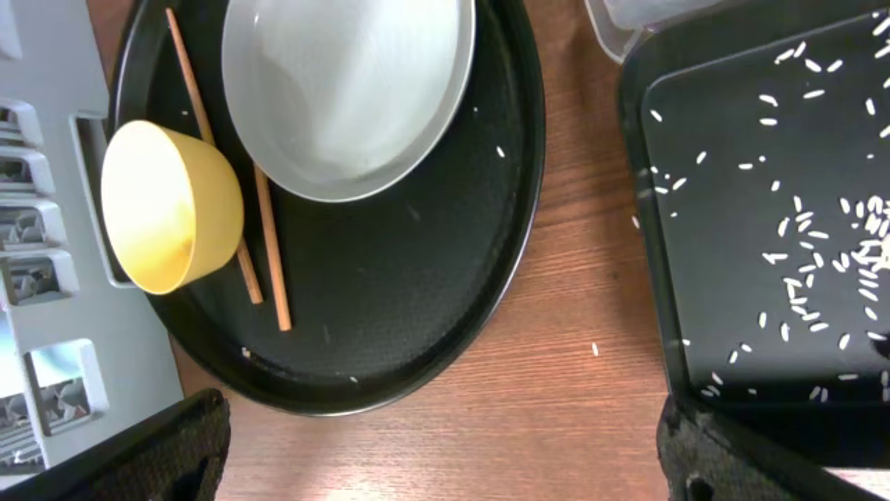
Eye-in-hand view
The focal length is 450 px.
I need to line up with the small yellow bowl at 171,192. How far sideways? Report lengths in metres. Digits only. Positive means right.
-0.219
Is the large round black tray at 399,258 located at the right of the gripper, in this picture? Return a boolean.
false
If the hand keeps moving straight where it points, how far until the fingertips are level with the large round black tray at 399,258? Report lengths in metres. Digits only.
0.191
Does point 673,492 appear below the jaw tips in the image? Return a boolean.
true
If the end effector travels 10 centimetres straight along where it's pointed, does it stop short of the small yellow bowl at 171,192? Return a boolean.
true
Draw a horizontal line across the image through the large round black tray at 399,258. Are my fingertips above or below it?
below
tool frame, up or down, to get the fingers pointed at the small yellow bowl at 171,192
down
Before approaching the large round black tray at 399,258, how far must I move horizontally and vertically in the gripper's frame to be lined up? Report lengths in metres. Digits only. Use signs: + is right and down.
-0.028, 0.055
